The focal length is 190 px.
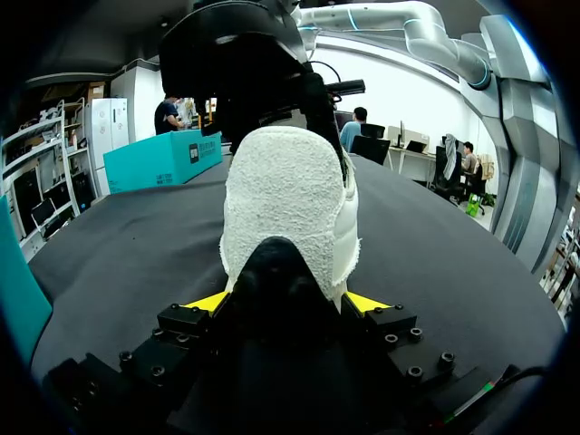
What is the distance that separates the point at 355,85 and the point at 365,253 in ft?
0.509

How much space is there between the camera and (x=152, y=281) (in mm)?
139

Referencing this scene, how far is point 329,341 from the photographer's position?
84mm

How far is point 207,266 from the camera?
16.5 cm

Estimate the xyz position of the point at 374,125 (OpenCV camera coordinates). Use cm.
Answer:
(92.7, -103.8, 171.7)

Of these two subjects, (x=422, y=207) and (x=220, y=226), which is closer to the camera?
(x=220, y=226)

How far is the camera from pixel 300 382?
7.5 centimetres

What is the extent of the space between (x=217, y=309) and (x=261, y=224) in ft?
0.151

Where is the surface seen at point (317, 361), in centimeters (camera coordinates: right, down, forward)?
(1.6, 7.5, 8.3)

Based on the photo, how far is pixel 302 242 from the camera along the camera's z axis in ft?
0.267

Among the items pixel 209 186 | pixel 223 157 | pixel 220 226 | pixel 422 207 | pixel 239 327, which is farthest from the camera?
pixel 223 157

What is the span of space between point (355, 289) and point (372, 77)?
3.703 metres

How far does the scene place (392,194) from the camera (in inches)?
14.26

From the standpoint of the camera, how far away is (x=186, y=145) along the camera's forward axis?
1.416 ft

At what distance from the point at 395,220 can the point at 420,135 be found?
148.78 inches

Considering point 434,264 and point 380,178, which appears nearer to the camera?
point 434,264

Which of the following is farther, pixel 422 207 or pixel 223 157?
pixel 223 157

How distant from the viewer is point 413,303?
121 mm

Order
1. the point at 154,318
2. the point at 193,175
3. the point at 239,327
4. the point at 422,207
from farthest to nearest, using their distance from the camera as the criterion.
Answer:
the point at 193,175
the point at 422,207
the point at 154,318
the point at 239,327

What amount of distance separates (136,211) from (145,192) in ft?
0.454

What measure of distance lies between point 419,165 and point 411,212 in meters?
3.763

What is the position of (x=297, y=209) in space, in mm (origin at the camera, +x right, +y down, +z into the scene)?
(4, -5, 78)

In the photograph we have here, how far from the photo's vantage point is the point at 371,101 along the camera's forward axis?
2.594 m
